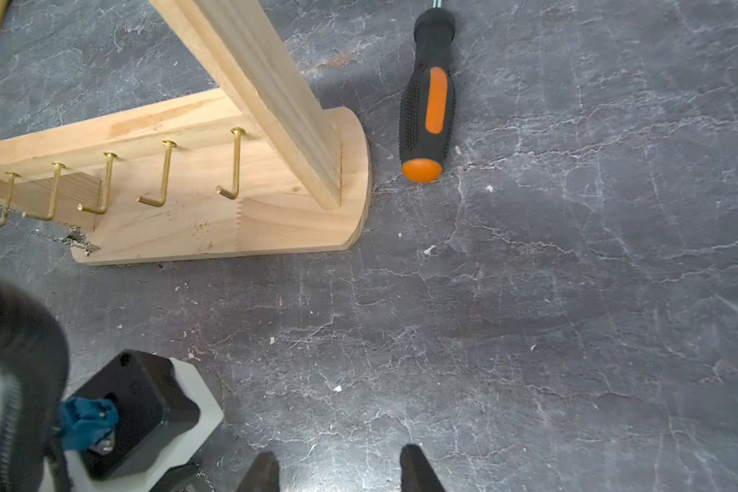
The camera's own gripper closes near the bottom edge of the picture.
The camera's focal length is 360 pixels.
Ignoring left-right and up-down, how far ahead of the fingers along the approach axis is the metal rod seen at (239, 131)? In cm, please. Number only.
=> 11.8
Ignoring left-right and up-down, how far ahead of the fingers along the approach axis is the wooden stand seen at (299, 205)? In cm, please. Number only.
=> 17.0
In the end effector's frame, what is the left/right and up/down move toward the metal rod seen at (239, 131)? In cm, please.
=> 4.7 to the left and 6.9 up
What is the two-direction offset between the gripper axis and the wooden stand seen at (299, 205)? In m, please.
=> 0.026 to the left and 0.021 up
